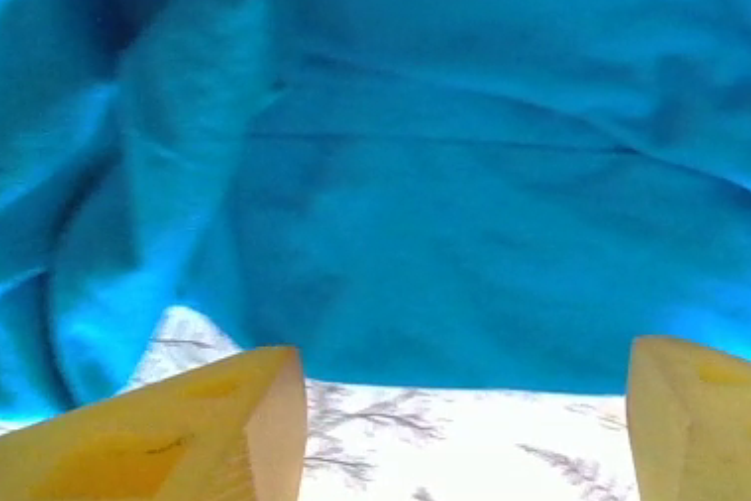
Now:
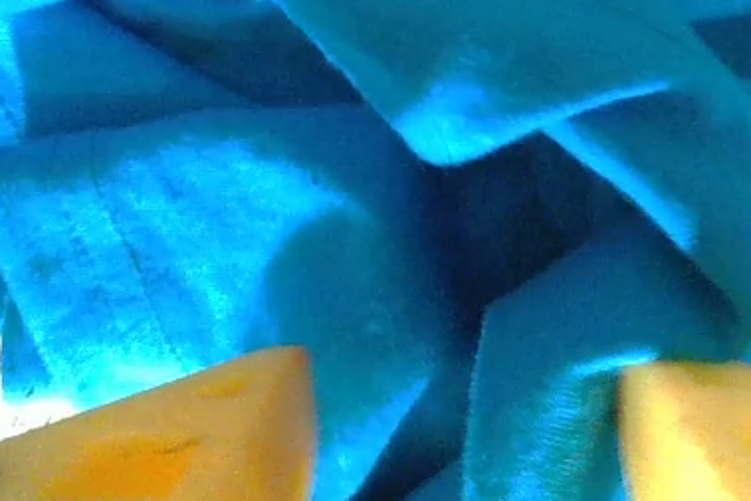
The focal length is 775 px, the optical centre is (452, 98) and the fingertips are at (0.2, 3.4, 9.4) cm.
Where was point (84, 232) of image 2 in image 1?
out of view
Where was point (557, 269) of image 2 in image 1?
[171, 4]
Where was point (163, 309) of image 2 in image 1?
out of view
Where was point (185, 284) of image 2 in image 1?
out of view
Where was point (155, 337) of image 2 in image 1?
out of view
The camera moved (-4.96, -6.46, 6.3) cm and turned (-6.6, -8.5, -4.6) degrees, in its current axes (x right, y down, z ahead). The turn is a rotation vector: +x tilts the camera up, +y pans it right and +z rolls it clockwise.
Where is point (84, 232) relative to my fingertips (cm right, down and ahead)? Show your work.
In image 1: out of view, so can't triangulate
Depth by eye: about 11.6 cm
Right of the camera = (x - centre x) * depth / focal length = (84 - 452) * 11.6 / 775 = -5.5 cm
Down from the camera = (y - centre y) * depth / focal length = (232 - 98) * 11.6 / 775 = 2.0 cm
From the fingertips = (right, down, depth) - fingertips = (-5.5, 2.0, 11.6) - (0.2, 3.4, 9.4) = (-5.7, -1.4, 2.2) cm
If I closed now, would that point be between the fingertips? no
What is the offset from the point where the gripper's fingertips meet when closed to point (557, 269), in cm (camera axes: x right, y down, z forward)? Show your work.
In image 1: (171, 4)
Lens distortion: small
Corrected for the turn = (171, 4) rotated by (6.6, 8.5, 4.6) degrees = (302, -100)
Disparity in y = -100 - 269 = -369 px
Pixels from centre = -100 - 98 = -198 px
Depth = (focal length * move down - pixels from centre * move ahead) / disparity = (775 * (-6.46) - (-198) * 6.3) / (-369) = (-5006.5 - (-1247.4)) / (-369) = -3759.1 / (-369) = 10.2 cm
Right of the camera = (x - centre x) * depth / focal length = (557 - 452) * 10.2 / 775 = 1.4 cm
Down from the camera = (y - centre y) * depth / focal length = (269 - 98) * 10.2 / 775 = 2.3 cm
From the fingertips = (right, down, depth) - fingertips = (1.4, 2.3, 10.2) - (0.2, 3.4, 9.4) = (1.2, -1.1, 0.8) cm
If I closed now, would that point be between the fingertips? maybe
